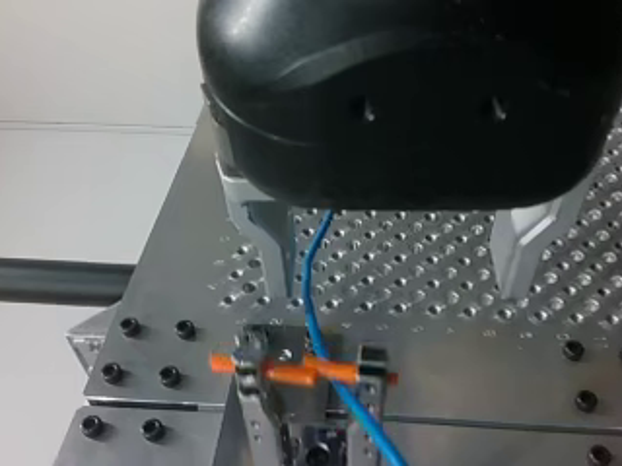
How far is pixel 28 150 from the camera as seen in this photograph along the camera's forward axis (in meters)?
1.650

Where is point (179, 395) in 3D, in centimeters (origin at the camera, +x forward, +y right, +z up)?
(30.5, -6.7, -8.3)

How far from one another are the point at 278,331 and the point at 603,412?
17.2 cm

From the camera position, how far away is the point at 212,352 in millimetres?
323

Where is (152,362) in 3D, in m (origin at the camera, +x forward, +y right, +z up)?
(0.320, -0.084, -0.069)

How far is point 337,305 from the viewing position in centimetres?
34.1

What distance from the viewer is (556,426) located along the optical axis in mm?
282

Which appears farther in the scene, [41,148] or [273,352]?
[41,148]

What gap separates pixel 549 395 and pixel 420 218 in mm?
141

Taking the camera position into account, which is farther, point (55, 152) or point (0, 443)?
point (55, 152)

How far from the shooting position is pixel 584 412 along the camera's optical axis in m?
0.286

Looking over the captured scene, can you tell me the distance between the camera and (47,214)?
146.9 cm

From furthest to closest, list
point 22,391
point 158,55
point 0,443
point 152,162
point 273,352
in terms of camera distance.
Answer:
1. point 152,162
2. point 158,55
3. point 22,391
4. point 0,443
5. point 273,352

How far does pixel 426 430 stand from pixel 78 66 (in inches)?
59.29

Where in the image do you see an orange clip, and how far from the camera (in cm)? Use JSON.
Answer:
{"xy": [308, 371], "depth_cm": 12.3}

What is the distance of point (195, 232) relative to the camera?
15.36 inches

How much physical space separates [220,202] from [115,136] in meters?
1.381

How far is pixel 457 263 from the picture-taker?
0.359 meters
